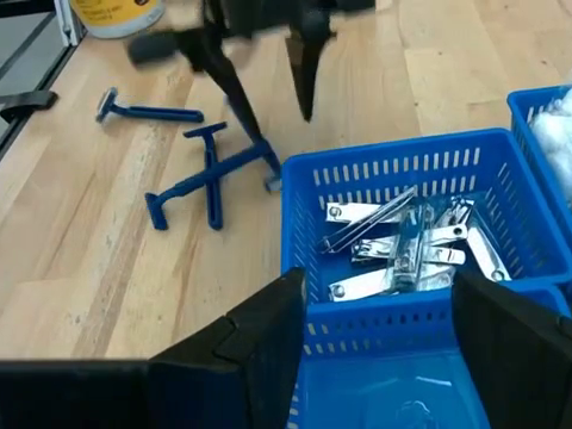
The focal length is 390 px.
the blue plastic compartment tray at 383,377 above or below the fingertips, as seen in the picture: Below.
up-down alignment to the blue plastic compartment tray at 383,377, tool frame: Down 110 mm.
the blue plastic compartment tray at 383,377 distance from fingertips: 138 mm.
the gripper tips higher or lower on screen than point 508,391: Higher.
